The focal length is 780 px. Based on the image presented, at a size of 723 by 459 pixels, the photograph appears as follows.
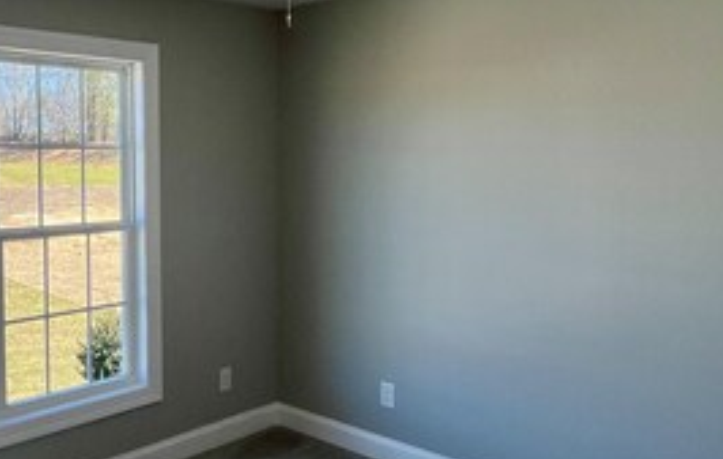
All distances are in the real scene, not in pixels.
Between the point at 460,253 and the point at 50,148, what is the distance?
1.99 m

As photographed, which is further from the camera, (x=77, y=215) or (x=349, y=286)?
(x=349, y=286)

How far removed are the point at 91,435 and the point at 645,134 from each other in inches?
108

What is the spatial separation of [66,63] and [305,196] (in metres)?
1.50

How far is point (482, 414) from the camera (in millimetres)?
3749

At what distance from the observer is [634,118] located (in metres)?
3.31

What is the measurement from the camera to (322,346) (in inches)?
172

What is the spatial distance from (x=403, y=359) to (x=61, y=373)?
1.71 m

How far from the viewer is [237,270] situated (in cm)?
432

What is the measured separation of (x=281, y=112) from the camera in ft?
14.7

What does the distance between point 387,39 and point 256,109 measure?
0.85m

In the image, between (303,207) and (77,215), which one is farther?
(303,207)

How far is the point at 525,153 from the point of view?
3593mm

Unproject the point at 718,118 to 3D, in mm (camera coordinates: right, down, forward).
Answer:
(1272, -391, 3113)

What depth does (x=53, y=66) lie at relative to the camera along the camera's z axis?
136 inches

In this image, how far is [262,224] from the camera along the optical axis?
4449 millimetres

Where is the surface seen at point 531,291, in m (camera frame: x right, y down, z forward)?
(0.73, 0.29, 3.60)

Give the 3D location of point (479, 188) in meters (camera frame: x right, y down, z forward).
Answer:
(0.52, -0.17, 3.74)

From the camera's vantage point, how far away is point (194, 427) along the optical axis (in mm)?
4061

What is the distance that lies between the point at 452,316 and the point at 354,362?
682 millimetres

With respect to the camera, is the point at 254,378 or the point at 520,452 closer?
the point at 520,452
